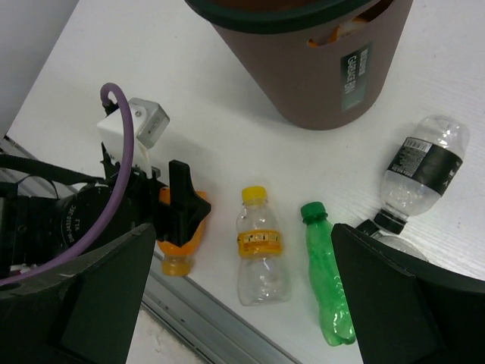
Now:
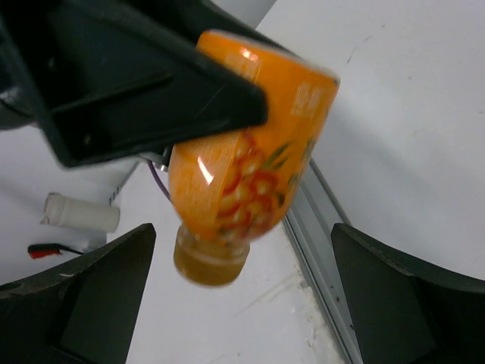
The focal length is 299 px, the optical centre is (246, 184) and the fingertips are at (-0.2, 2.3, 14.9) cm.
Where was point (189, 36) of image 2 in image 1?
out of view
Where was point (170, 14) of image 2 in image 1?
out of view
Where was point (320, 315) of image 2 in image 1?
[157, 325]
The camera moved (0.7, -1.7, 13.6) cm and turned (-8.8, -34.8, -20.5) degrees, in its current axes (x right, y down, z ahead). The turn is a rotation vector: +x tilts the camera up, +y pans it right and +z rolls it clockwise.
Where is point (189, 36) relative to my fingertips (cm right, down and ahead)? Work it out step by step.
Match in image 1: out of view, so can't triangulate
Depth: about 17.4 cm
Right of the camera = (x - centre x) * depth / focal length = (189 - 246) * 17.4 / 299 = -3.3 cm
Down from the camera = (y - centre y) * depth / focal length = (36 - 184) * 17.4 / 299 = -8.6 cm
From the fingertips = (right, down, depth) - fingertips = (-3.3, -8.6, 17.4) - (-0.2, 2.3, 14.9) = (-3.1, -10.9, 2.5) cm
Between the fingers? no
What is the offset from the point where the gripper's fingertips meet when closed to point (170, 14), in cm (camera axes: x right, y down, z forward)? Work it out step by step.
Match in image 1: out of view, so can't triangulate
Depth: about 17.2 cm
Right of the camera = (x - centre x) * depth / focal length = (170 - 246) * 17.2 / 299 = -4.4 cm
Down from the camera = (y - centre y) * depth / focal length = (14 - 184) * 17.2 / 299 = -9.8 cm
From the fingertips = (right, down, depth) - fingertips = (-4.4, -9.8, 17.2) - (-0.2, 2.3, 14.9) = (-4.2, -12.1, 2.3) cm
Between the fingers? no
